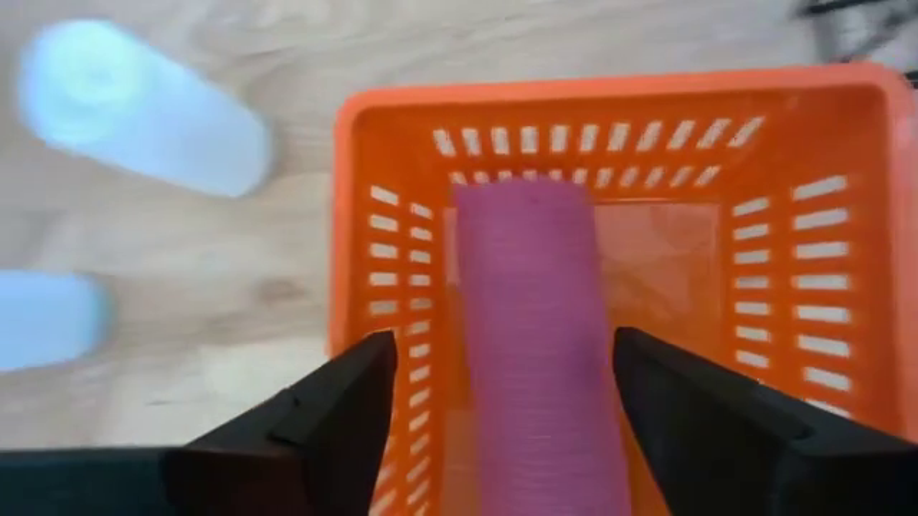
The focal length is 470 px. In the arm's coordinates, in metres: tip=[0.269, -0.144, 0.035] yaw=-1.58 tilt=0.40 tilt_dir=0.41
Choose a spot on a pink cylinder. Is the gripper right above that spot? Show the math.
Pink cylinder: at (538, 330)
Going straight down, the gripper lands at: (513, 330)
Offset right in the picture ≈ 0.007 m
Offset up in the picture ≈ 0.000 m
Picture right, in the arm's axes = (cos(yaw), sin(yaw)) = (cos(-1.58), sin(-1.58)) = (-0.009, -1.000)
Picture up, in the arm's axes = (-sin(yaw), cos(yaw)) = (1.000, -0.009)
Move = offset right · picture right + offset up · picture up = 0.007 · (-0.009, -1.000) + 0.000 · (1.000, -0.009) = (0.000, -0.007) m
Target = tip + move = (0.269, -0.144) + (0.000, -0.007) = (0.269, -0.151) m
Length of the move = √(0.000² + (-0.007)²) = 0.007 m
Lined up (within 0.02 m)? 0.007 < 0.02, so yes
